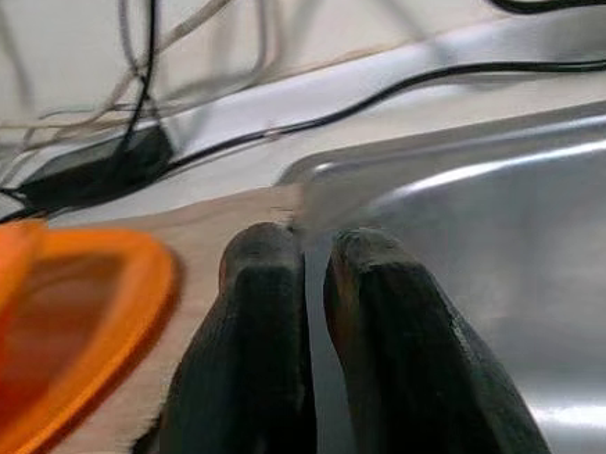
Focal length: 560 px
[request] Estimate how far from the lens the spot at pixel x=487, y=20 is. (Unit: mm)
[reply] Roughly 345 mm.
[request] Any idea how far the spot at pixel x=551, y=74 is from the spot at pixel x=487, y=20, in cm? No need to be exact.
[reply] It comes to 5 cm.
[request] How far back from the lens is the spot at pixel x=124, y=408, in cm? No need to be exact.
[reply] Looks like 20 cm.
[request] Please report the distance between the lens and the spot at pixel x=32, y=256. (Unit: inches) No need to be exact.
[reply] 8 in or so.
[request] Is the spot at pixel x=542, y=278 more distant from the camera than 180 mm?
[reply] Yep.
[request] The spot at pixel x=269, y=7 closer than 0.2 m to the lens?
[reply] Nope.
